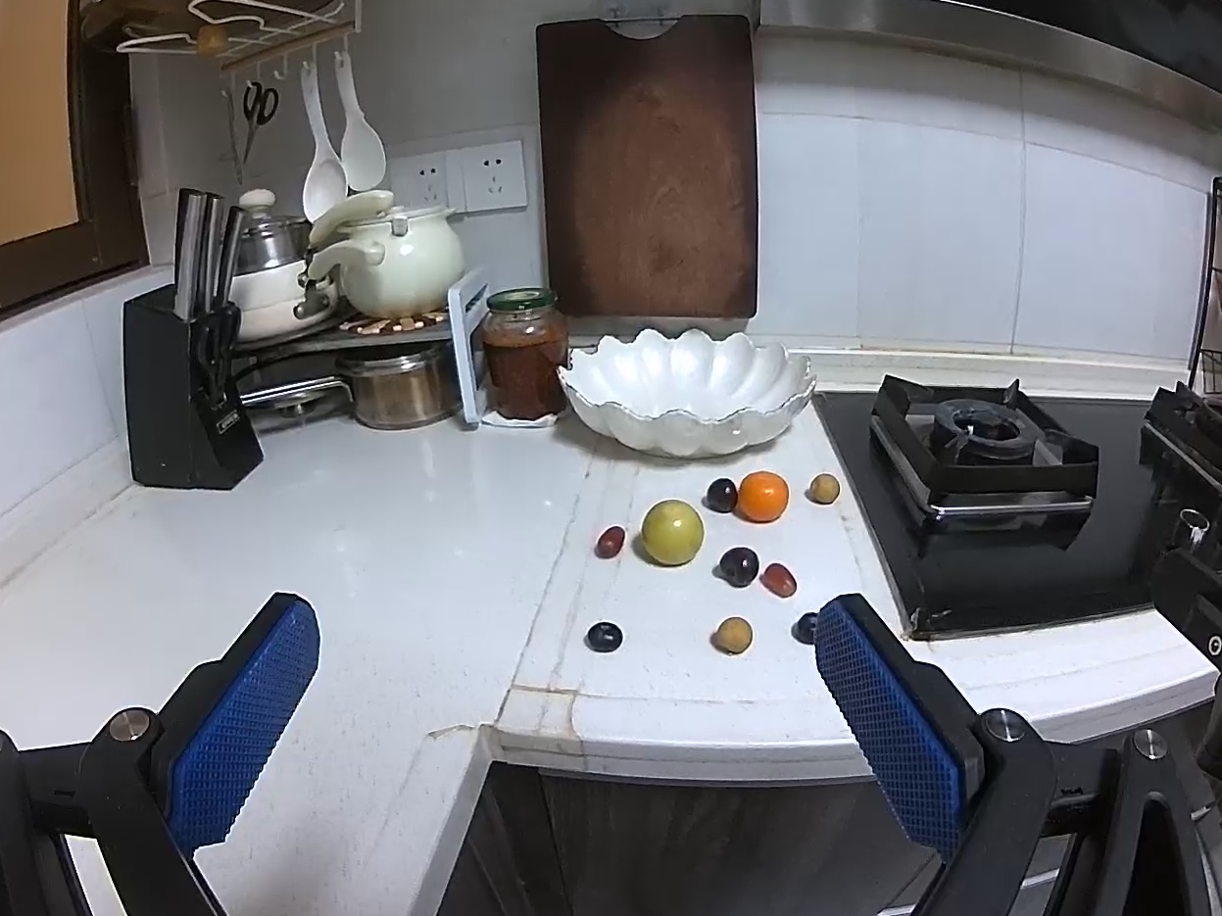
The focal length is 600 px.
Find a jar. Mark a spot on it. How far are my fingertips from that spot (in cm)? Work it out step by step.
Where the fingertips would meet: pixel (564, 582), depth ≈ 13.1 cm
Jar: pixel (526, 332), depth ≈ 67.1 cm
Forward = object depth - fingertip depth = 67.1 - 13.1 = 54.0 cm
Right of the fingertips ≈ -4.3 cm
Down from the fingertips ≈ -14.0 cm
Total distance = √(forward² + right² + down²) = √(54.0² + (-4.3)² + (-14.0)²) = 56.0 cm
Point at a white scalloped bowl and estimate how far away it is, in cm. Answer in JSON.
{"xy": [728, 376], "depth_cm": 74.1}
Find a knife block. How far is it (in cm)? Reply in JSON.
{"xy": [189, 434], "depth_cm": 57.5}
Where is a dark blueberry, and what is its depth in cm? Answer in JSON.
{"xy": [739, 566], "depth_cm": 40.9}
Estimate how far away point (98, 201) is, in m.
0.613
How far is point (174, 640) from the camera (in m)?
0.379
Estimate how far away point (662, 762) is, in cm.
30.2
